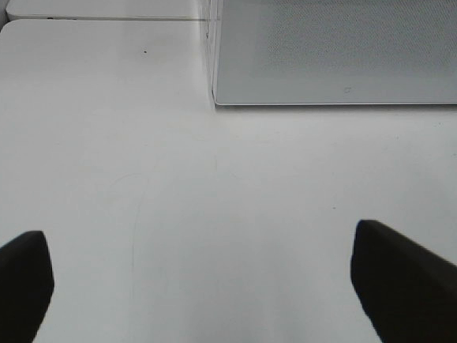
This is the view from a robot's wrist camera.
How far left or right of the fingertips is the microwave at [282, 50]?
10.0cm right.
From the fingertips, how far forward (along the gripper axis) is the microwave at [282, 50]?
Roughly 38.5cm.
